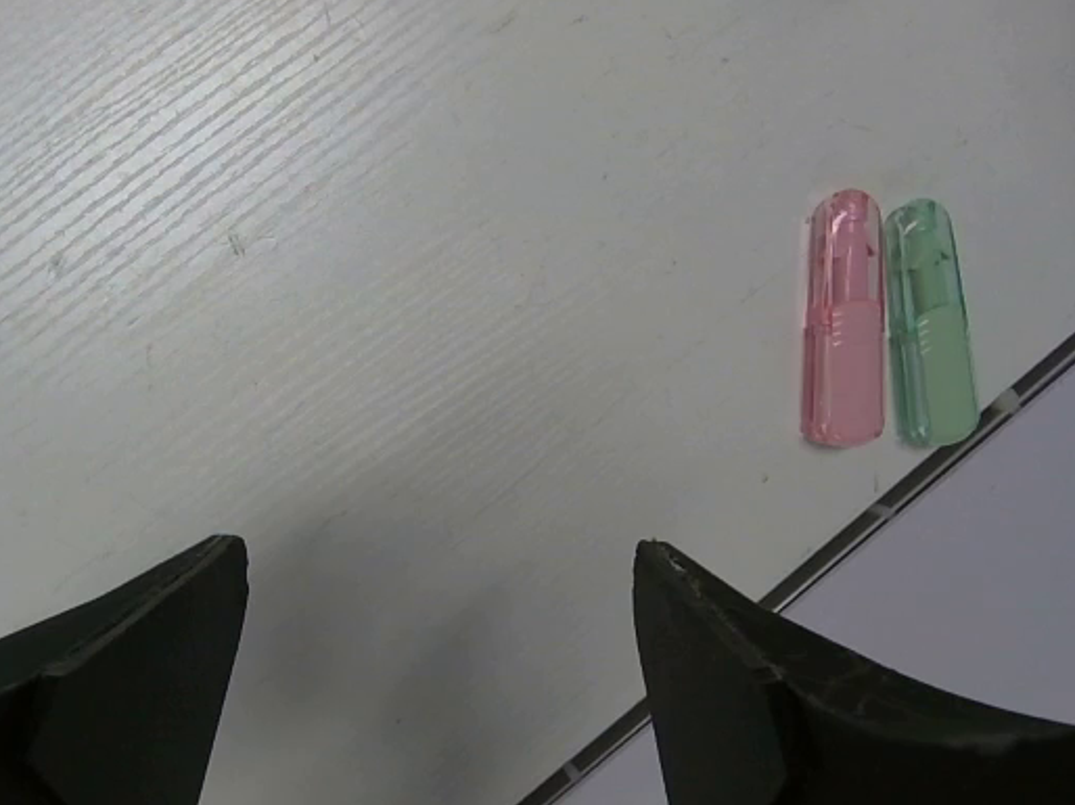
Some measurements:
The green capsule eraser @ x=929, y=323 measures 1.0 inches across.
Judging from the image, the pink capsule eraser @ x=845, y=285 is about 3.3 inches long.
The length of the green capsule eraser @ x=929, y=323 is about 3.3 inches.
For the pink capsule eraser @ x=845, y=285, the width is 1.0 inches.
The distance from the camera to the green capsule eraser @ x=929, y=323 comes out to 11.0 inches.
